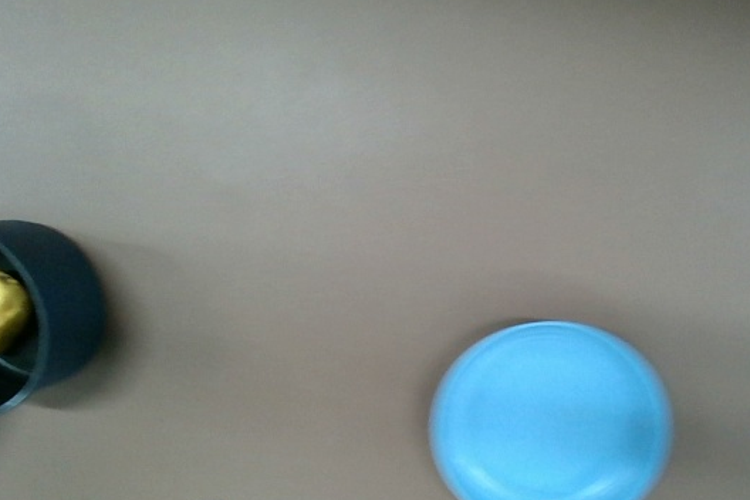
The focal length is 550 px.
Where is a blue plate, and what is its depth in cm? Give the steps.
Location: (553, 412)
Edges: (430, 440), (669, 413)
Apparent size = √((669 − 430)² + (440 − 413)²) = 241 px
Physical size ≈ 20.8 cm
Distance = focal length × physical size ÷ apparent size = 550 × 20.8 ÷ 241 = 47.5 cm
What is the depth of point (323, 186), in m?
0.482
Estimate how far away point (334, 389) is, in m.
0.517
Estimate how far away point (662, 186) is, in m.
0.453
